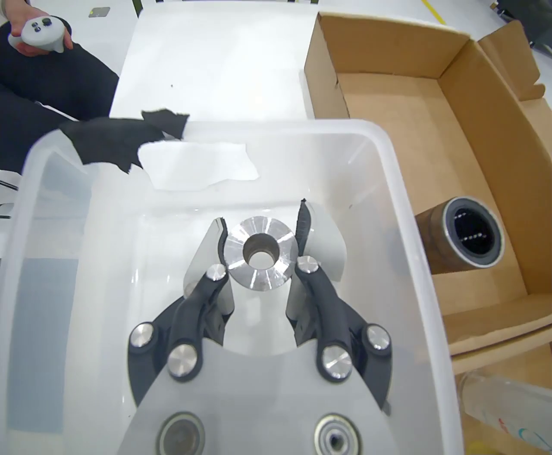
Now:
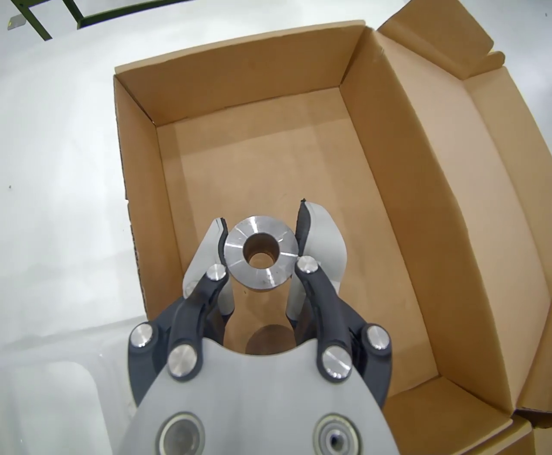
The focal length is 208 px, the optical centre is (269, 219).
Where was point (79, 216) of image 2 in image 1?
[239, 118]
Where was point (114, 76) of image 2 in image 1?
[318, 17]
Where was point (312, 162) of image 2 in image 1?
[423, 120]
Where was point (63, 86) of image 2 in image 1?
[225, 33]
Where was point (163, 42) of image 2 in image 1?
[307, 26]
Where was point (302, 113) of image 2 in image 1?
[413, 89]
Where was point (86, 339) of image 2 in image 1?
[237, 208]
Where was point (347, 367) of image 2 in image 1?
on the gripper
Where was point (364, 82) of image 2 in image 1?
[464, 73]
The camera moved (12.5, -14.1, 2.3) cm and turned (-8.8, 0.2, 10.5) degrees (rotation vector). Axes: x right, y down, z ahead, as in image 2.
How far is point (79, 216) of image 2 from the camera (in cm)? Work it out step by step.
Same point in image 1: (239, 118)
Lens distortion: too large to triangulate
Depth ≈ 19.6 cm
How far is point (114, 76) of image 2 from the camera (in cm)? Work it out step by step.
Same point in image 1: (318, 17)
Lens distortion: too large to triangulate
Depth ≈ 14.8 cm
